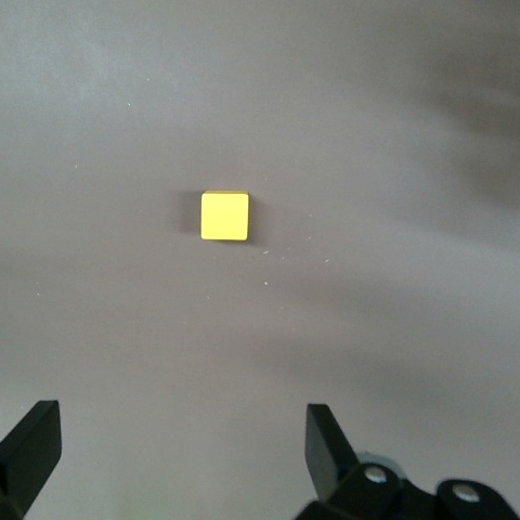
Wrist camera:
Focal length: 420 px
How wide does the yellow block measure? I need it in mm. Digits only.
49
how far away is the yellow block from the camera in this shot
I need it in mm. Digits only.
452
